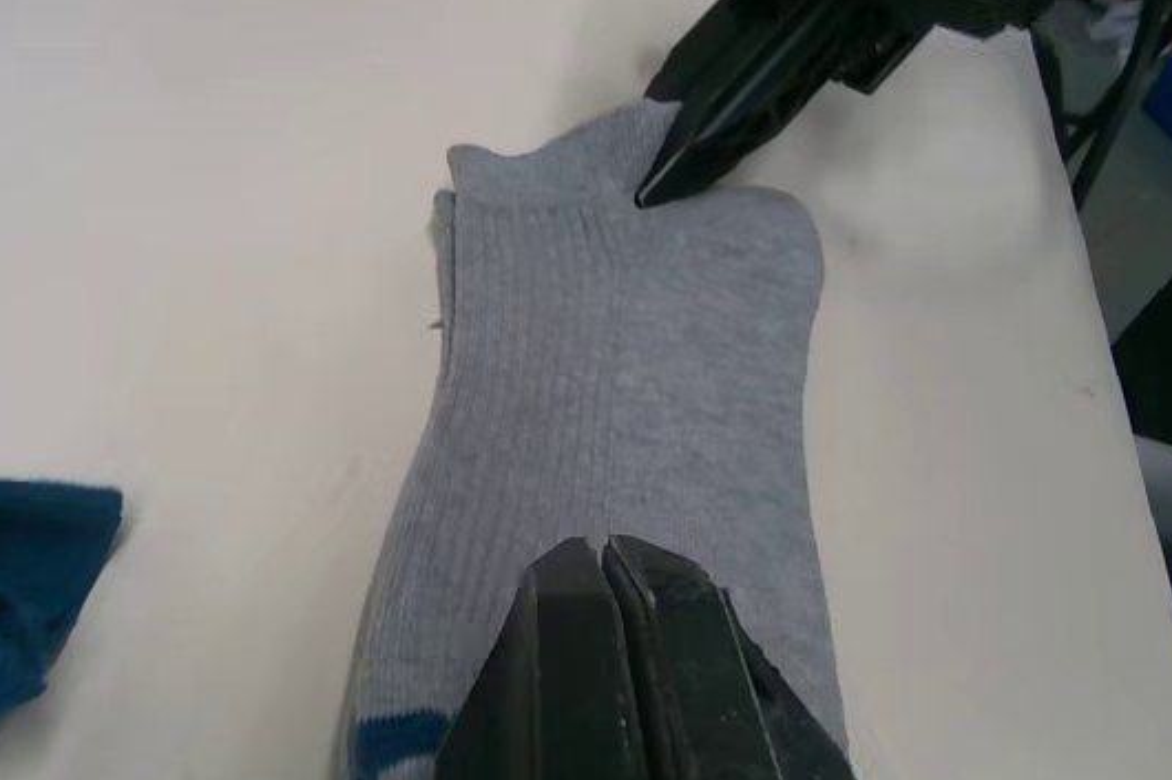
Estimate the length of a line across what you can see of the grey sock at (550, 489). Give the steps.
Actual size ≈ 7.7 cm
Edge pixels: (399, 497), (804, 478)
Apparent size = √((804 − 399)² + (497 − 478)²) = 405 px
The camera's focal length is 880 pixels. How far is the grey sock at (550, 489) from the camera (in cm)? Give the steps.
Distance from the camera = focal length × actual size ÷ apparent size = 880 × 7.7 ÷ 405 = 16.7 cm
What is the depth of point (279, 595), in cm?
15.5
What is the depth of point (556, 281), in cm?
18.9
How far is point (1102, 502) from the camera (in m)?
0.192
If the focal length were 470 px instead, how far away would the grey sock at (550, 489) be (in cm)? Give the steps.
Distance from the camera = focal length × actual size ÷ apparent size = 470 × 7.7 ÷ 405 = 8.9 cm
